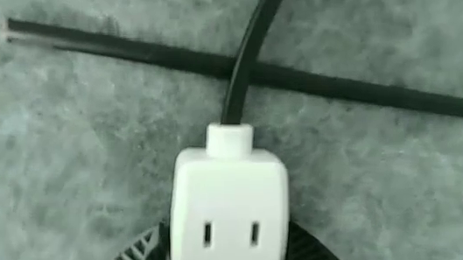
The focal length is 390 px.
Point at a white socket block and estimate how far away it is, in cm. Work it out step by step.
Pixel: (229, 214)
Opposite edges: (171, 231), (286, 234)
Size in pixels = √((286 - 171)² + (234 - 231)²) = 115 px
True size ≈ 2.8 cm
Distance = focal length · true size / size in pixels = 390 · 2.8 / 115 = 9.5 cm
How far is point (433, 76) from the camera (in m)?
0.109
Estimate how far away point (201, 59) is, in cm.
10.1
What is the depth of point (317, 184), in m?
0.117
